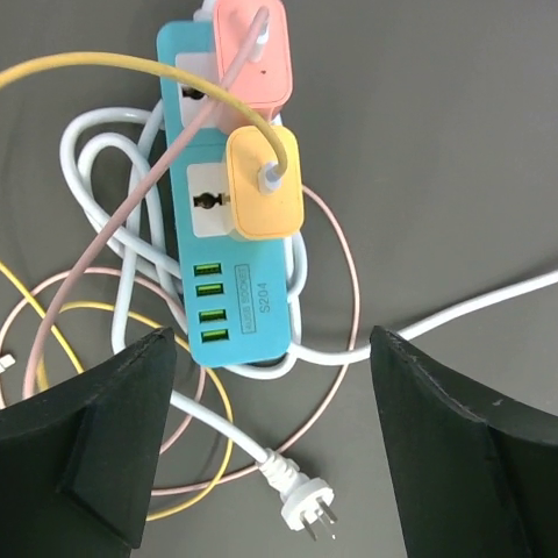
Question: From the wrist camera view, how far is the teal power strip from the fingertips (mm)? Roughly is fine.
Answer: around 67 mm

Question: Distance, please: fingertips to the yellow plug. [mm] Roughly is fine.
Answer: around 48 mm

